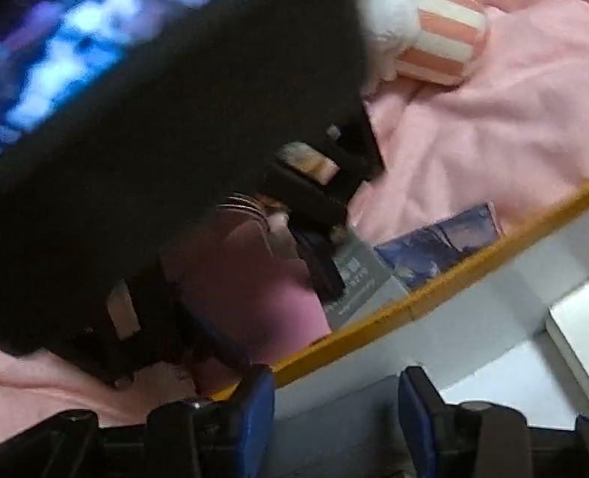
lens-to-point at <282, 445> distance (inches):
8.6
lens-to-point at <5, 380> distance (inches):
7.1
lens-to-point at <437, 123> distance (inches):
11.6
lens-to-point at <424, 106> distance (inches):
11.8
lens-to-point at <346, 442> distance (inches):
8.3
